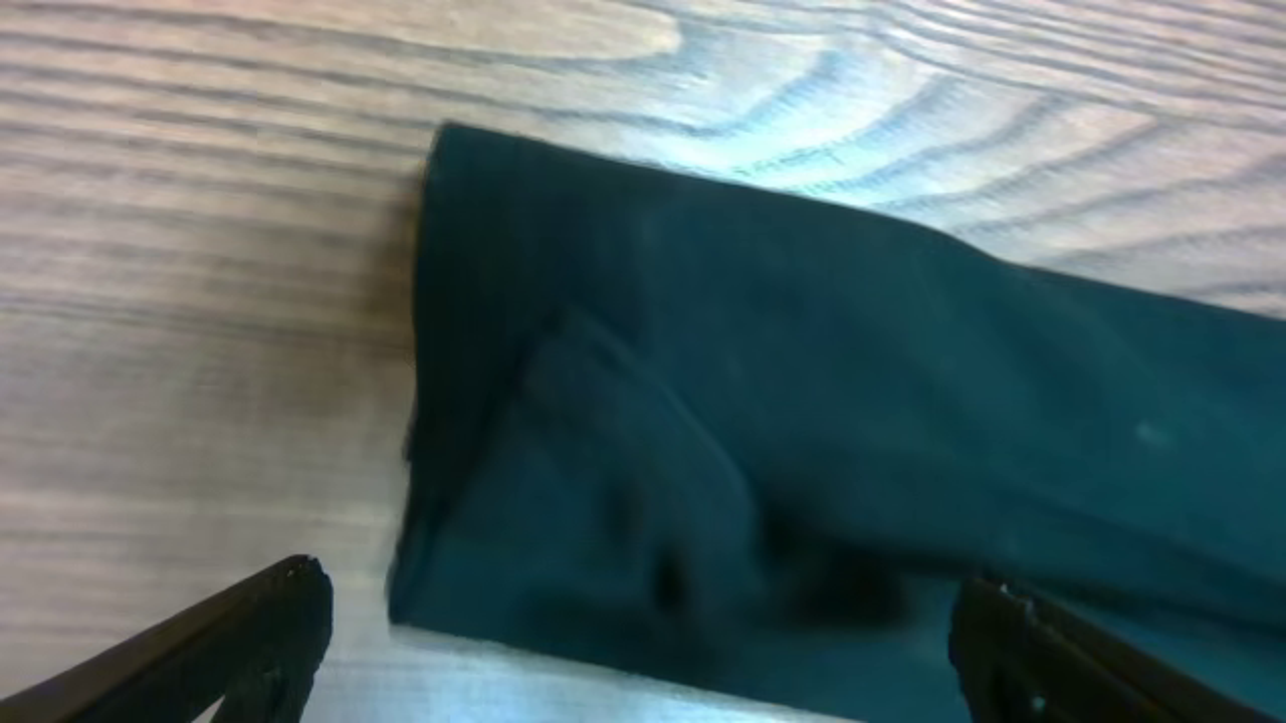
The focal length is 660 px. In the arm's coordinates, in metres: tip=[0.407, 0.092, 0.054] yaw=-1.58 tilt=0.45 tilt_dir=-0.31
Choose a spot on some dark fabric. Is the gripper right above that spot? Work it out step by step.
Dark fabric: pixel (784, 412)
Spot straight below the gripper: (605, 498)
Error right in the image ~ 0.044 m
Error up in the image ~ 0.019 m
Image right, in the arm's axes = (cos(yaw), sin(yaw)) = (cos(-1.58), sin(-1.58)) = (-0.009, -1.000)
Image up, in the arm's axes = (-sin(yaw), cos(yaw)) = (1.000, -0.009)
Move = error right * image right + error up * image up = 0.044 * (-0.009, -1.000) + 0.019 * (1.000, -0.009) = (0.019, -0.044) m
New position = tip + move = (0.407, 0.092) + (0.019, -0.044) = (0.426, 0.048) m
Length of the move = sqrt(0.019**2 + (-0.044)**2) = 0.048 m
Lined up (within 0.02 m)? 0.048 >= 0.02, so no
